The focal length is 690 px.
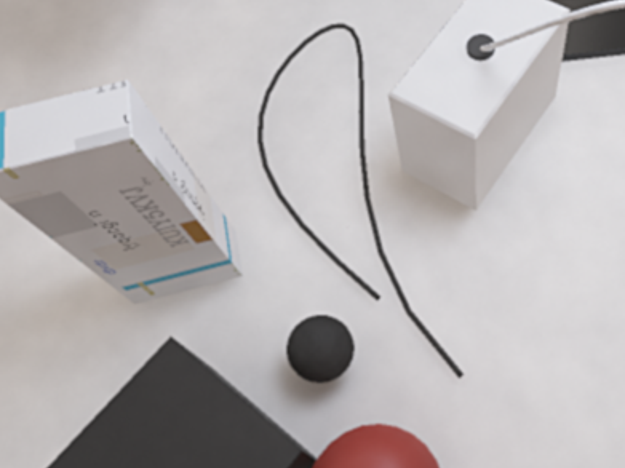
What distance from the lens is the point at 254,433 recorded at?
40.8 centimetres

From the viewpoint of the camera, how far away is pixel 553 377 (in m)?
0.458

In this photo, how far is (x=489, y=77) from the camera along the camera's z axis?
1.491ft

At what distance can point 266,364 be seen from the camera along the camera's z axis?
1.670 ft

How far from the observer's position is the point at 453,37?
476mm

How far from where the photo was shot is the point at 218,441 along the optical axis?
1.350 feet

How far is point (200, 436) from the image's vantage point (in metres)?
0.415

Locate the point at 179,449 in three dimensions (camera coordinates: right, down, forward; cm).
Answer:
(-7.5, 12.5, 41.4)

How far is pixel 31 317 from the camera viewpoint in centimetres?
56.9

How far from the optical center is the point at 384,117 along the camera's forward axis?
1.913 ft
